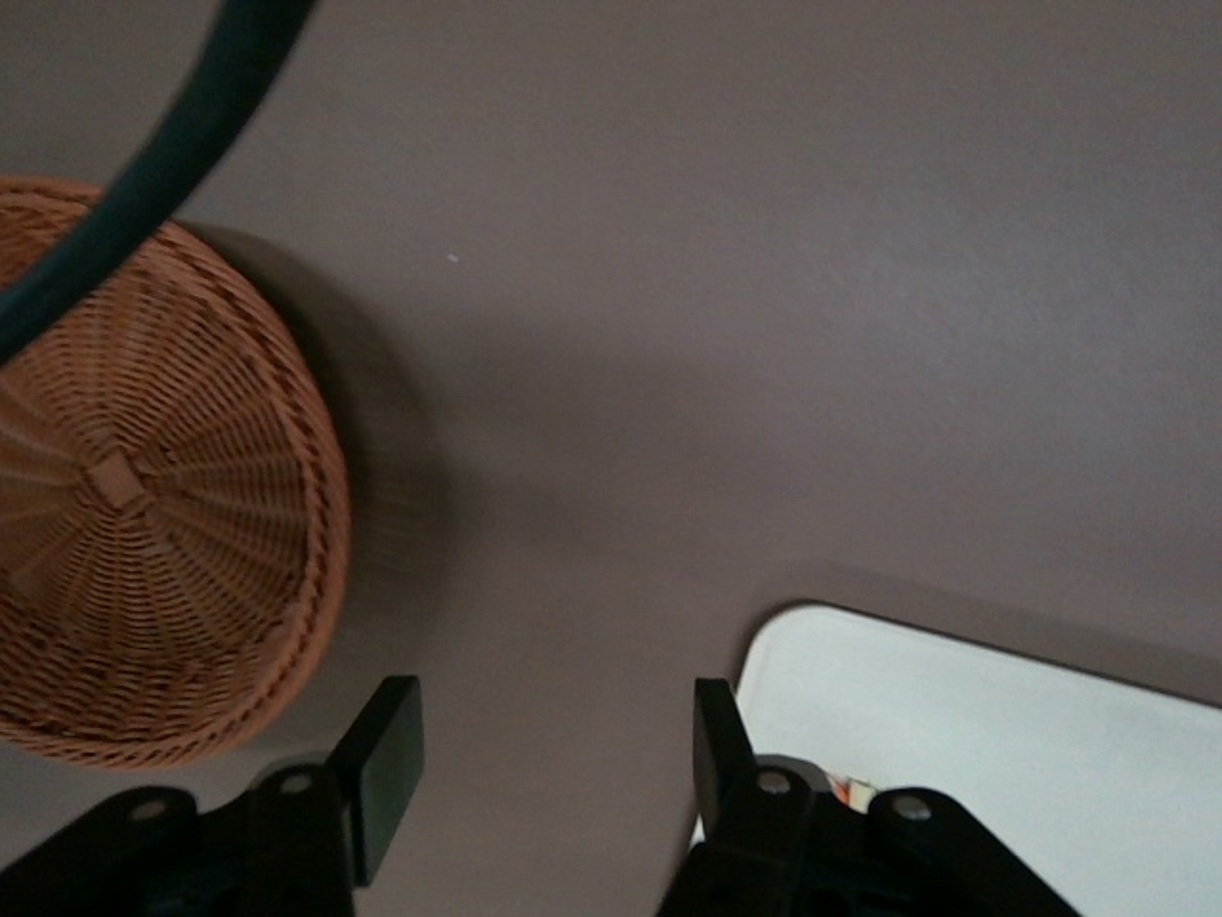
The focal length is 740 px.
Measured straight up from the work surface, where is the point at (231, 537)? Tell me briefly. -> Its height is 18 mm.
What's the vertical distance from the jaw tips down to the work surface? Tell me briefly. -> I'd estimate 216 mm.
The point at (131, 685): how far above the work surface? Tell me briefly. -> It's 24 mm up.
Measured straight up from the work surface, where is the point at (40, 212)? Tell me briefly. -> Its height is 50 mm.
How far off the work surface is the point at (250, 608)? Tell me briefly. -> It's 15 mm up.
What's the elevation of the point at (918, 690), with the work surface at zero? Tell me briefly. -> Its height is 0 mm.
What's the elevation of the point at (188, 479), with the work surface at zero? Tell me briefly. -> It's 18 mm up.
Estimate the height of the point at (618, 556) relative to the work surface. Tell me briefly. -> Its height is 0 mm.
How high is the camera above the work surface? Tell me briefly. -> The camera is at 362 mm.
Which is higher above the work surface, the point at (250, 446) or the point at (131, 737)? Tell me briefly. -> It's the point at (131, 737).
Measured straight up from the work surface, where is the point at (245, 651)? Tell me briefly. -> Its height is 15 mm.
